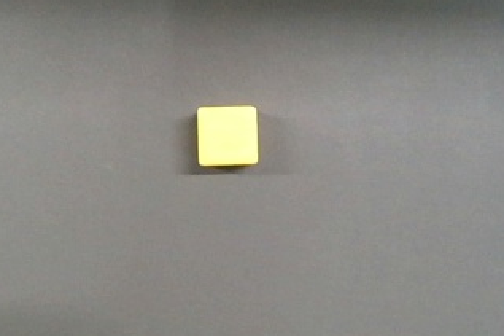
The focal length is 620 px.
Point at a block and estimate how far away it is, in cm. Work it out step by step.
Location: (228, 129)
Edges: (197, 136), (256, 136)
Size in pixels = 256 - 197 = 59 px
Real size ~ 5.1 cm
Depth = focal length * real size / size in pixels = 620 * 5.1 / 59 = 53.6 cm
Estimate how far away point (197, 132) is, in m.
0.532
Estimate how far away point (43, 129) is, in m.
0.585
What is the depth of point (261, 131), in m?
0.580
